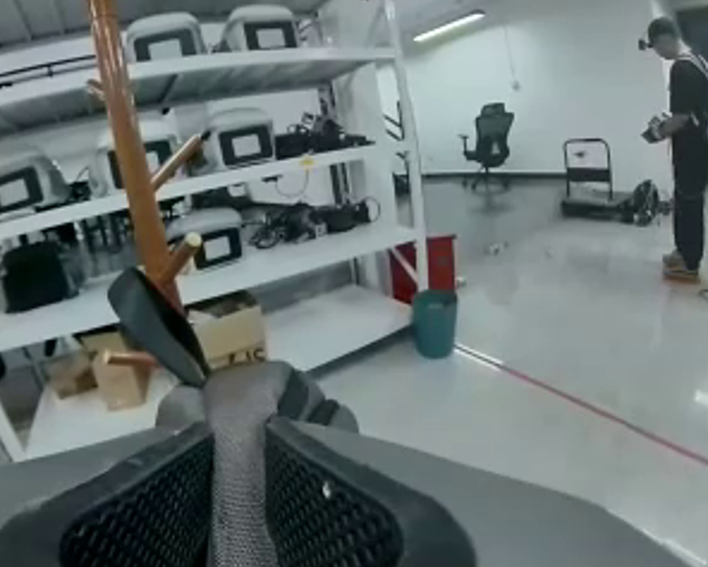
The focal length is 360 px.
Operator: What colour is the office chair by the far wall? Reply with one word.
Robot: Black
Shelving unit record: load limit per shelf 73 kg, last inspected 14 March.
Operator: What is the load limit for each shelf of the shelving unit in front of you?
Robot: 73 kg per shelf
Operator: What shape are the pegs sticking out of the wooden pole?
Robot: Short, straight cylinders
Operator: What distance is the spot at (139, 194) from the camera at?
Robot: Its depth is about 1.1 ft.
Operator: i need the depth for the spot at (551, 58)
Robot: 12.9 ft.
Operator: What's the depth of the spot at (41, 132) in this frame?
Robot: I'd estimate 3.5 ft.
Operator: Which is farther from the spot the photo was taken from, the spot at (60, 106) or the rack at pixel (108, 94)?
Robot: Probably the spot at (60, 106).
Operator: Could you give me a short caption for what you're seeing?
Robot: A workshop room with stocked shelving, a wooden stand with pegs and a person standing off to the right.
